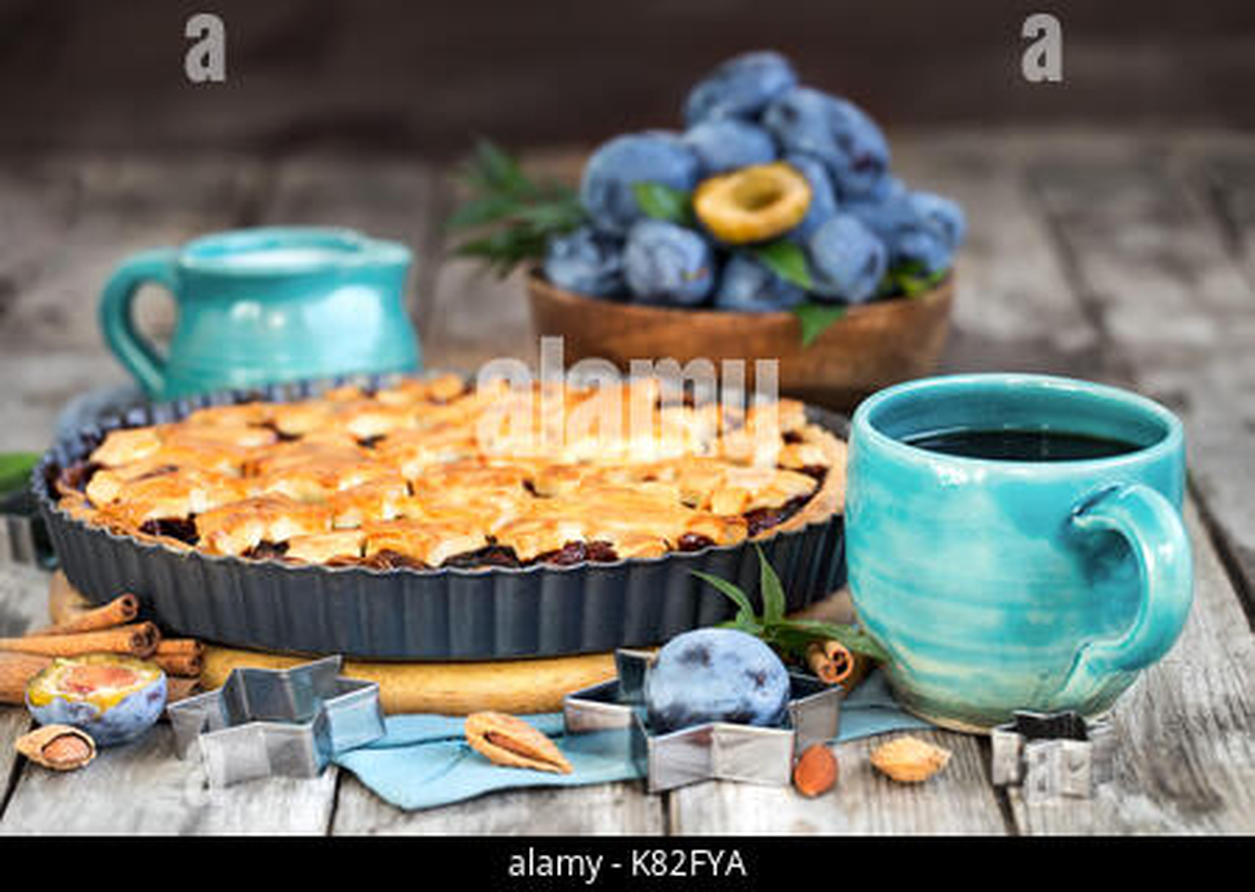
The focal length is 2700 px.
Check whether the width of the turquoise coffee mug at (1016, 544) is under 7 centimeters.
Answer:
nope
What's the biggest dimension of the golden baked crust? Round it.
Answer:
26 centimeters
What's the physical length of the black baking dish? Round it.
Answer:
23 centimeters
